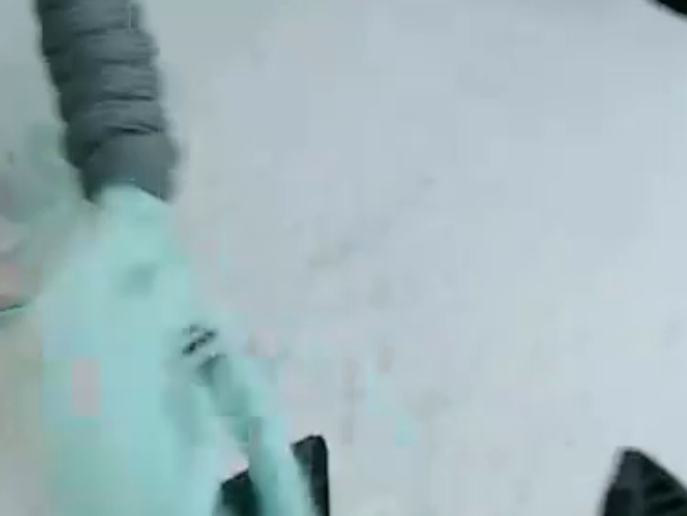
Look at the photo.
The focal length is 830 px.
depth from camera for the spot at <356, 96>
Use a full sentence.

Looking through the camera, the spot at <356, 96> is about 16.2 in away.

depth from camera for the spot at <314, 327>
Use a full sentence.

Looking through the camera, the spot at <314, 327> is about 13.6 in away.

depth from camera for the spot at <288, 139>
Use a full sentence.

Looking through the camera, the spot at <288, 139> is about 15.3 in away.

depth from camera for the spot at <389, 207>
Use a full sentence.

Looking through the camera, the spot at <389, 207> is about 15.1 in away.

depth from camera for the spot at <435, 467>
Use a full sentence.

Looking through the camera, the spot at <435, 467> is about 13.5 in away.

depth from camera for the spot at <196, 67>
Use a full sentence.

Looking through the camera, the spot at <196, 67> is about 15.6 in away.

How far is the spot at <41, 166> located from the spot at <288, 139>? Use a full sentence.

The 3D distance between the spot at <41, 166> and the spot at <288, 139> comes to 4.2 in.

